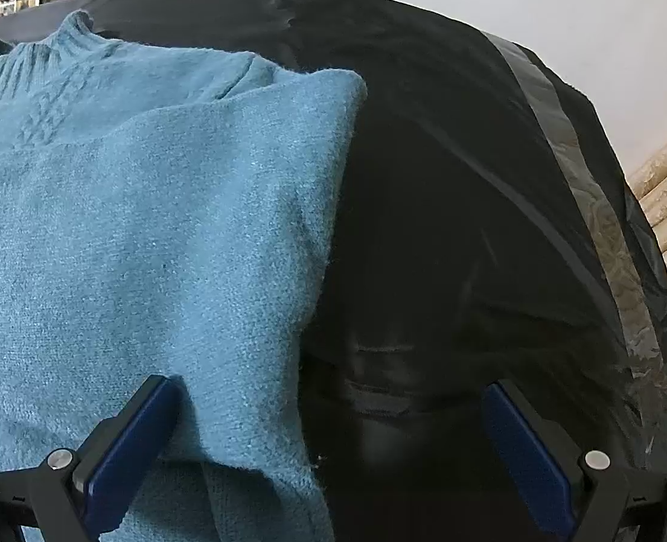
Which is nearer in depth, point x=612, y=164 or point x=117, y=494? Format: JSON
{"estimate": "point x=117, y=494"}
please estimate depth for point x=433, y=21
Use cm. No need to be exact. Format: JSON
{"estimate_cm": 27}
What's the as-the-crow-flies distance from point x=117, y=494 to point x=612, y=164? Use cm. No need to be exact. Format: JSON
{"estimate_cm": 36}
